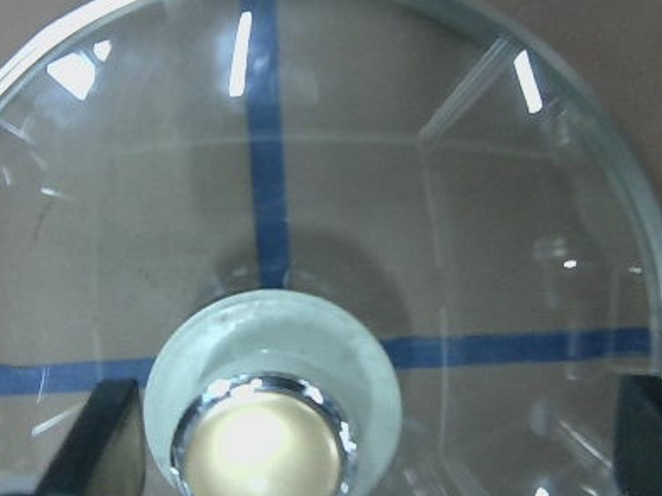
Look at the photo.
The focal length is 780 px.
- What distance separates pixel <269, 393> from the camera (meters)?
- 0.178 metres
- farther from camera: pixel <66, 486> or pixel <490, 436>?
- pixel <490, 436>
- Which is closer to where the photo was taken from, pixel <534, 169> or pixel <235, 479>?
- pixel <235, 479>
